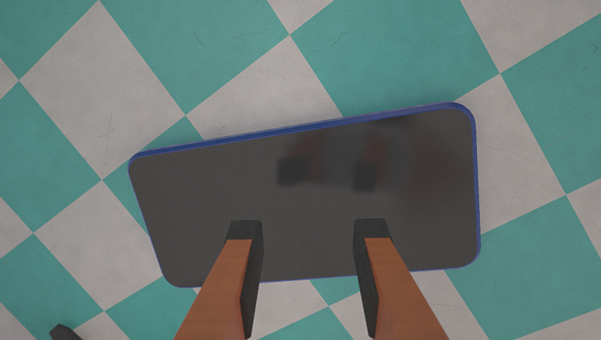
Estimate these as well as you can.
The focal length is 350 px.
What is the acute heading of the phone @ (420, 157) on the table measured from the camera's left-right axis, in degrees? roughly 11°
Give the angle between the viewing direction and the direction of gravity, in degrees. roughly 20°
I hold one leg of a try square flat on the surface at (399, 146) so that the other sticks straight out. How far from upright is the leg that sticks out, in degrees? roughly 0°
